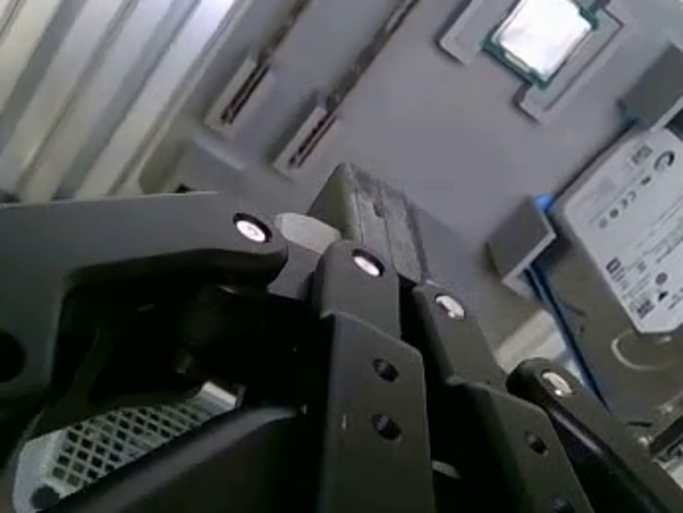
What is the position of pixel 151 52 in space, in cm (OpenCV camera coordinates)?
(-8.6, -9.3, 34.9)

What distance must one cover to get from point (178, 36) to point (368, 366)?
28.6cm

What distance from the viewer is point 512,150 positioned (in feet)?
1.216

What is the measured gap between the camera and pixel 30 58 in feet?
1.144

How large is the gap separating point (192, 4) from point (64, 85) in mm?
72

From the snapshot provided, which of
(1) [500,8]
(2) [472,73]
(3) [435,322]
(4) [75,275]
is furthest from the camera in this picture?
(2) [472,73]

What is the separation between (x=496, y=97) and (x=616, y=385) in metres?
0.141

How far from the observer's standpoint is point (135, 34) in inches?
13.55

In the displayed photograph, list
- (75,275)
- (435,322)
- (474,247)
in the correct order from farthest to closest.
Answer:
(474,247), (435,322), (75,275)

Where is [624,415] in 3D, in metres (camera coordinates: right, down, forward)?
(0.101, 0.057, 0.281)

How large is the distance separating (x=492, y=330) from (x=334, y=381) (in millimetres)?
353

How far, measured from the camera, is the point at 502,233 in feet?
1.264

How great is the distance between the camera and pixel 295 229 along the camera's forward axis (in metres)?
0.128

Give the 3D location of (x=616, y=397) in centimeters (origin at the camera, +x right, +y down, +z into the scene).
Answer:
(10.1, 5.2, 28.8)

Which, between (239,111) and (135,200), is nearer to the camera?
(135,200)

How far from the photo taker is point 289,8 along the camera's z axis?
33.4cm

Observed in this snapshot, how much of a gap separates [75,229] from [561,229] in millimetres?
304

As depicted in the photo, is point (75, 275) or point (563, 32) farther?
point (563, 32)

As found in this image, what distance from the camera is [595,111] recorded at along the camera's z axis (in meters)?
0.361

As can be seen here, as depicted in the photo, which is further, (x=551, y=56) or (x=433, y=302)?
(x=551, y=56)

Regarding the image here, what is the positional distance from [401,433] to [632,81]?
1.024ft

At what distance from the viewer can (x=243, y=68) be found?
1.065 feet

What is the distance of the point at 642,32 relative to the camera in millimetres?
343
